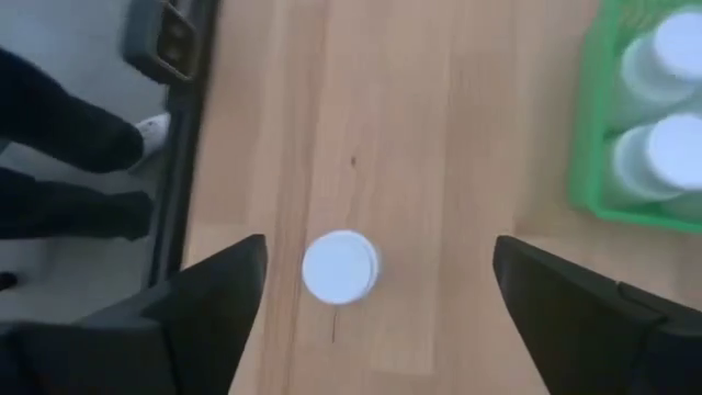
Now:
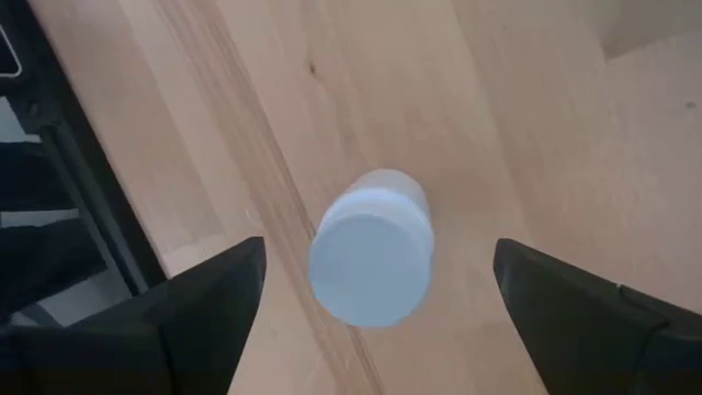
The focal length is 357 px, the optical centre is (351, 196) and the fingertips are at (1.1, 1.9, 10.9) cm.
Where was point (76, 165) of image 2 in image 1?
[179, 140]
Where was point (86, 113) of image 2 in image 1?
[204, 115]
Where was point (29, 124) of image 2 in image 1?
[171, 106]
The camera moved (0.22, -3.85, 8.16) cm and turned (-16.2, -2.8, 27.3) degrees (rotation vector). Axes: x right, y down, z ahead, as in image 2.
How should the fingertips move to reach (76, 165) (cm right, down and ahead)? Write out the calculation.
Same point in image 1: (179, 140)
Lens distortion: small
With the camera's turn undone = (179, 140) rotated by (16.2, 2.8, -27.3) degrees = (161, 123)
Shift in x = 161 - 76 = 85 px
Pixels from centre = 161 - 351 = -190 px
Depth = (focal length × move right - pixels from centre × move ahead) / shift = (357 × 0.22 - (-190) × 8.16) / 85 = (78.54 - (-1550.4)) / 85 = 1628.94 / 85 = 19.2 cm
Right of the camera ≈ -15.0 cm
Down from the camera ≈ -1.7 cm
Offset = (right, down, depth) - fingertips = (-15.0, -1.7, 19.2) - (1.1, 1.9, 10.9) = (-16.1, -3.6, 8.3) cm
Between the fingers? no
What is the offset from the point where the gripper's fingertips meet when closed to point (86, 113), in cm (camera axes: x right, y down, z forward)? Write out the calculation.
Same point in image 1: (204, 115)
Lens distortion: small
With the camera's turn undone = (204, 115) rotated by (16.2, 2.8, -27.3) degrees = (167, 87)
Shift in x = 167 - 86 = 81 px
Pixels from centre = 167 - 351 = -184 px
Depth = (focal length × move right - pixels from centre × move ahead) / shift = (357 × 0.22 - (-184) × 8.16) / 81 = (78.54 - (-1501.44)) / 81 = 1579.98 / 81 = 19.5 cm
Right of the camera ≈ -14.7 cm
Down from the camera ≈ -4.6 cm
Offset = (right, down, depth) - fingertips = (-14.7, -4.6, 19.5) - (1.1, 1.9, 10.9) = (-15.8, -6.5, 8.6) cm
Between the fingers? no
